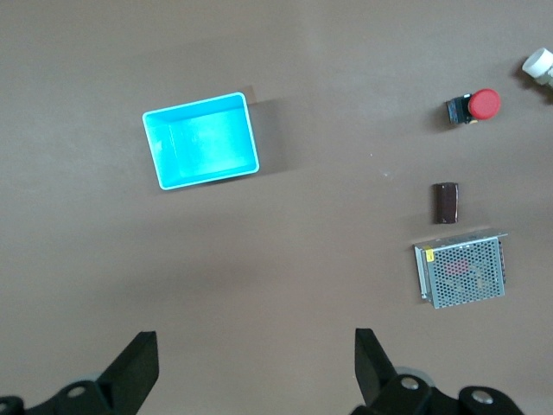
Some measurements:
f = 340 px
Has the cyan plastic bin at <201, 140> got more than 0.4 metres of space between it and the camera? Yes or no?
Yes
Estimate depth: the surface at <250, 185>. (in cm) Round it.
53
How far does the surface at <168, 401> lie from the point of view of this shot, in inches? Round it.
24
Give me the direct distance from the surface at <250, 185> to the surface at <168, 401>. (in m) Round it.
0.43
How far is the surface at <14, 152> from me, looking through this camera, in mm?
541
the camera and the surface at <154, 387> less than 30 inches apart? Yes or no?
Yes
